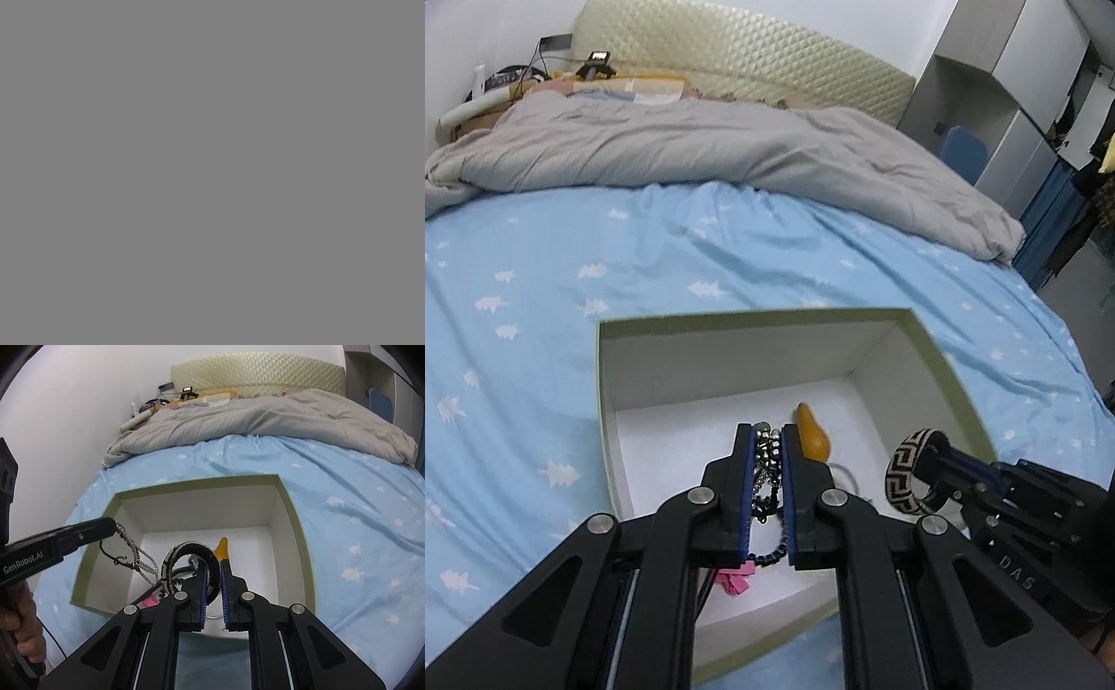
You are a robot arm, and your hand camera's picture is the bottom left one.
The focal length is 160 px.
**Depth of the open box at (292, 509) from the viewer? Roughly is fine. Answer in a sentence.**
The camera sees the open box at (292, 509) at a depth of 0.15m.

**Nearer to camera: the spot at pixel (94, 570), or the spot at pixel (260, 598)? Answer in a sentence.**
Of the spot at pixel (94, 570) and the spot at pixel (260, 598), the shallower in depth is the spot at pixel (260, 598).

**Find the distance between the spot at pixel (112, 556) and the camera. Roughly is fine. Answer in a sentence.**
The spot at pixel (112, 556) is at a depth of 0.21m.

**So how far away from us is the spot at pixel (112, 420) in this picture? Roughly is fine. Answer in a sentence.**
The distance from the camera to the spot at pixel (112, 420) is 1.01m.

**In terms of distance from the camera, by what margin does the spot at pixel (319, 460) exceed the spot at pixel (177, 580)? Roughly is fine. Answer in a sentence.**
Depth-wise, the spot at pixel (319, 460) exceeds the spot at pixel (177, 580) by 0.13m.

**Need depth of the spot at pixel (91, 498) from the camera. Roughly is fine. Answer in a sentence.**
The photo places the spot at pixel (91, 498) at a depth of 0.47m.

